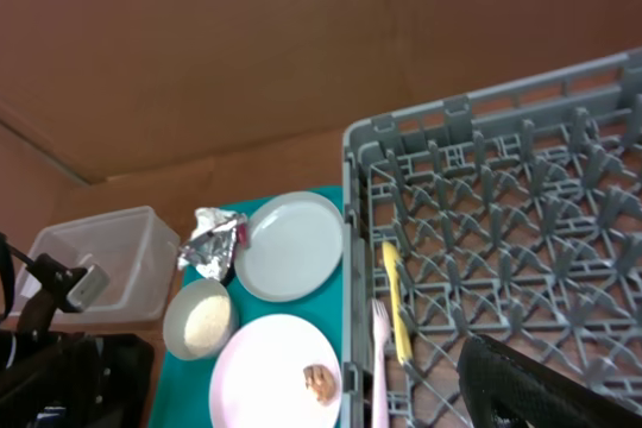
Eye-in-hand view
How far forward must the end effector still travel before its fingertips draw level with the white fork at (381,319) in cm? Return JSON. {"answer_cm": 29.3}
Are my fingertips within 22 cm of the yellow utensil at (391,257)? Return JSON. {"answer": false}
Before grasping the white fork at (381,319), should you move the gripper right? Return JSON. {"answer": true}
